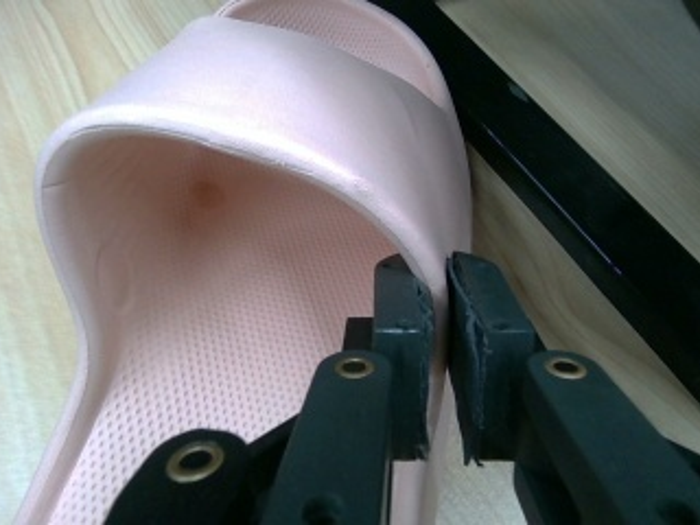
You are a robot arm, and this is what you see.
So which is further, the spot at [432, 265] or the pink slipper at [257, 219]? pink slipper at [257, 219]
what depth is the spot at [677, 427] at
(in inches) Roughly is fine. 5
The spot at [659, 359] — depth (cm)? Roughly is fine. 14
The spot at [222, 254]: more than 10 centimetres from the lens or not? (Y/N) Y
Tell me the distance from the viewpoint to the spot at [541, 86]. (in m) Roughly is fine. 0.20
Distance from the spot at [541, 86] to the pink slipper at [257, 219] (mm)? 136
